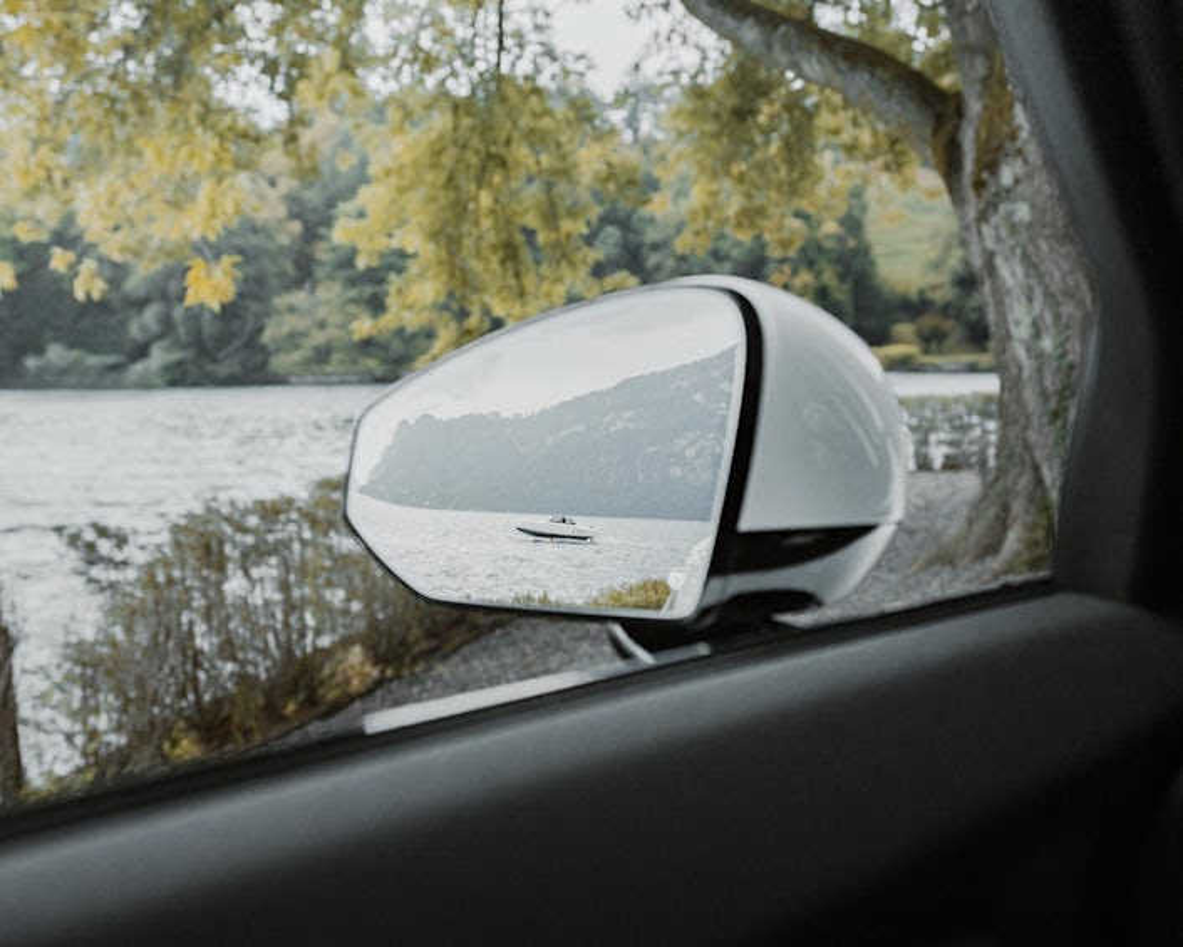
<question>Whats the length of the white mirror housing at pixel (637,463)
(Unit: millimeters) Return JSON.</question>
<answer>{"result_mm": 250}</answer>
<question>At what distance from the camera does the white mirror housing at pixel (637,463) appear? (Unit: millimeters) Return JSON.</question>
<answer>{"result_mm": 757}</answer>
